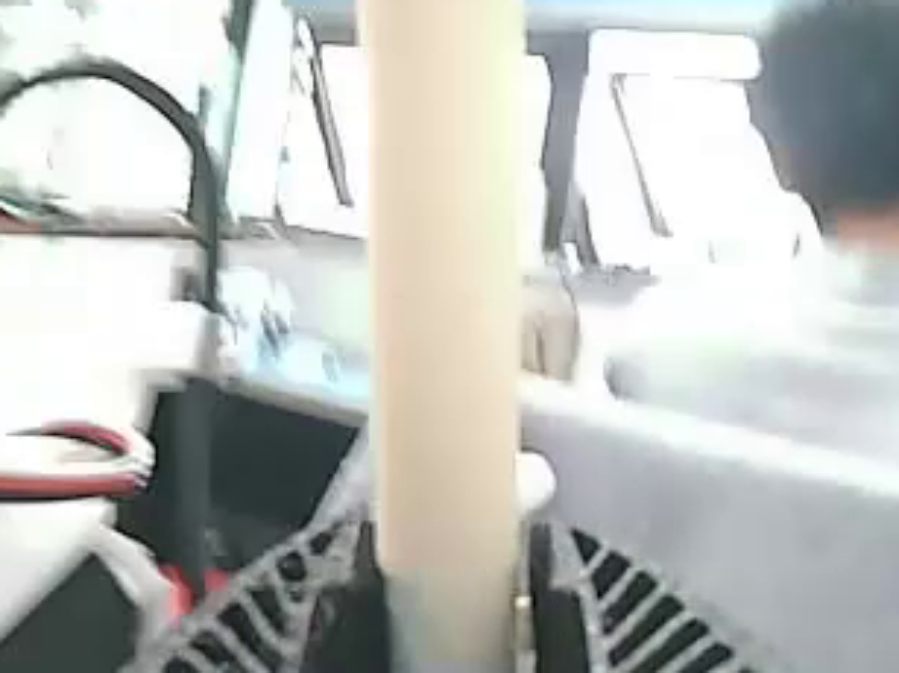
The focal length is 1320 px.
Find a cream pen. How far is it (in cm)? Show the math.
Location: (434, 217)
Opposite edges: (373, 333), (519, 333)
Size in pixels = 519 - 373 = 146 px
Physical size ≈ 1.3 cm
Distance = focal length × physical size / size in pixels = 1320 × 1.3 / 146 = 11.8 cm
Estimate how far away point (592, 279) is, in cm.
225.6
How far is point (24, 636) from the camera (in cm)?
17.9
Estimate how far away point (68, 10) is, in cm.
276.3
